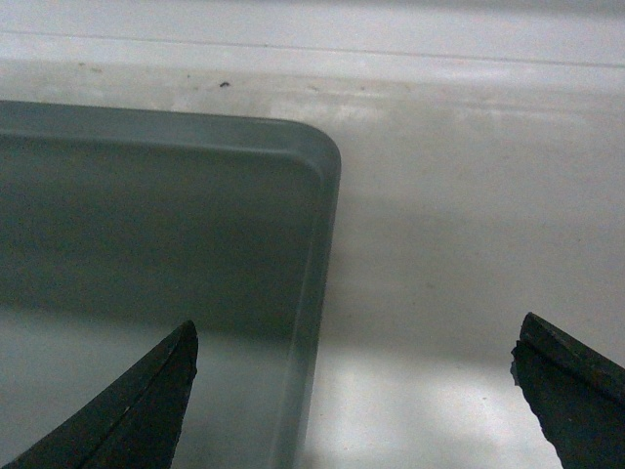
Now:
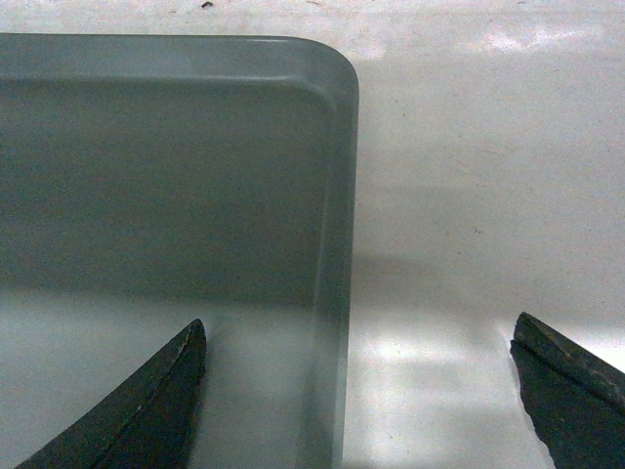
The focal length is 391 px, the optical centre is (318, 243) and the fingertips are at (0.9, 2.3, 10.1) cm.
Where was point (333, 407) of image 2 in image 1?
[299, 418]
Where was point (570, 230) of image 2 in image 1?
[505, 289]
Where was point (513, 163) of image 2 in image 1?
[464, 232]
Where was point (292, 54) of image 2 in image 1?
[289, 134]
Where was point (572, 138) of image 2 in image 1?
[514, 214]
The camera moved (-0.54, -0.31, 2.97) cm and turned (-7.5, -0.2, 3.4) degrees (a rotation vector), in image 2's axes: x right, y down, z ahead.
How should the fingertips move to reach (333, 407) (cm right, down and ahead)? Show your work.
Match in image 1: (299, 418)
Lens distortion: small
Corrected for the turn = (299, 418) rotated by (7.5, 0.2, -3.4) degrees = (310, 360)
Shift in y = 360 - 407 = -47 px
Pixels from centre = 360 - 243 = 117 px
Depth = (focal length * move down - pixels from centre * move ahead) / shift = (391 * (-0.31) - 117 * 2.97) / (-47) = (-121.21 - 347.49) / (-47) = -468.7 / (-47) = 10.0 cm
Right of the camera = (x - centre x) * depth / focal length = (333 - 318) * 10.0 / 391 = 0.4 cm
Down from the camera = (y - centre y) * depth / focal length = (407 - 243) * 10.0 / 391 = 4.2 cm
Offset = (right, down, depth) - fingertips = (0.4, 4.2, 10.0) - (0.9, 2.3, 10.1) = (-0.5, 1.9, -0.1) cm
Would closing now pinch that exact spot? maybe
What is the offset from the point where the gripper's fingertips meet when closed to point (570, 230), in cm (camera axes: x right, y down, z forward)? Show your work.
Match in image 1: (505, 289)
Lens distortion: small
Corrected for the turn = (505, 289) rotated by (7.5, 0.2, -3.4) degrees = (507, 227)
Shift in x = 507 - 570 = -63 px
Pixels from centre = 507 - 318 = 189 px
Depth = (focal length * move right - pixels from centre * move ahead) / shift = (391 * (-0.54) - 189 * 2.97) / (-63) = (-211.14 - 561.33) / (-63) = -772.47 / (-63) = 12.3 cm
Right of the camera = (x - centre x) * depth / focal length = (570 - 318) * 12.3 / 391 = 7.9 cm
Down from the camera = (y - centre y) * depth / focal length = (230 - 243) * 12.3 / 391 = -0.4 cm
Offset = (right, down, depth) - fingertips = (7.9, -0.4, 12.3) - (0.9, 2.3, 10.1) = (7.0, -2.7, 2.2) cm
Would closing now pinch that exact spot? no
